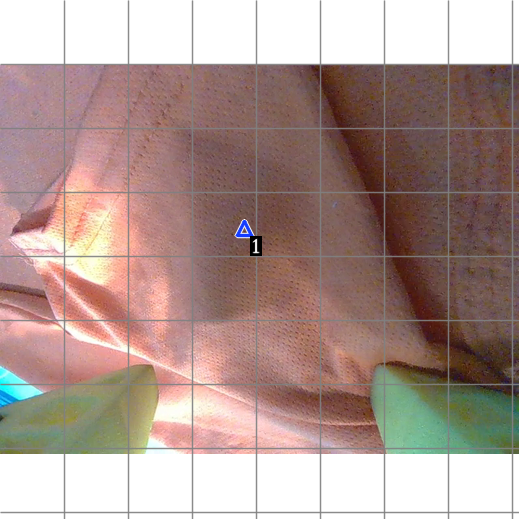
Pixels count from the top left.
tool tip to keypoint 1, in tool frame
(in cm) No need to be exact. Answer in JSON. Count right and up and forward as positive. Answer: {"right_cm": -1, "up_cm": 4, "forward_cm": 2}
